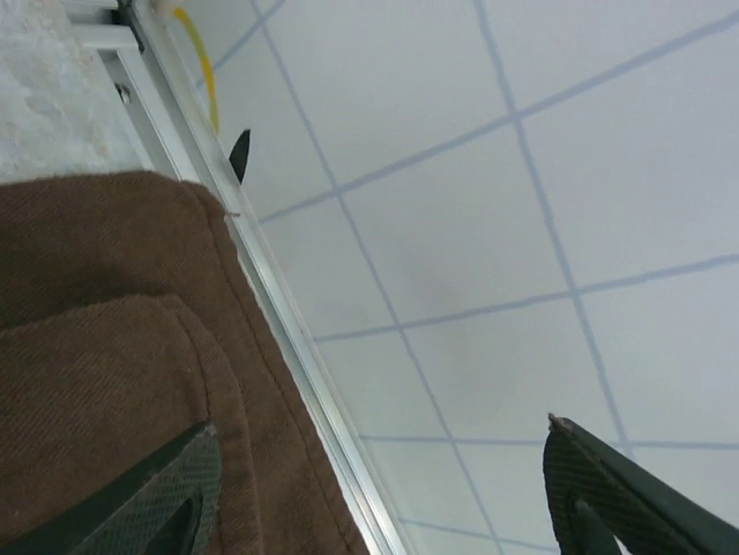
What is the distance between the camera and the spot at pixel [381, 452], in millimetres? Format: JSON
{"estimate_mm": 282}

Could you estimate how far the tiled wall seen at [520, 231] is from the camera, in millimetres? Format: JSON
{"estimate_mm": 182}

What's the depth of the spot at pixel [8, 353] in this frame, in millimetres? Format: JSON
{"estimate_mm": 115}

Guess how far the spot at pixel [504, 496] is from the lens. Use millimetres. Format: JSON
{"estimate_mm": 240}

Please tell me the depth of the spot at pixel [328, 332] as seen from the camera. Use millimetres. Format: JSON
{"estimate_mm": 267}

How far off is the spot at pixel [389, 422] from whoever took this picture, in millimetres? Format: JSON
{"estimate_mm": 267}

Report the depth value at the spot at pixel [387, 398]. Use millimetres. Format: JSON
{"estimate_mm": 261}

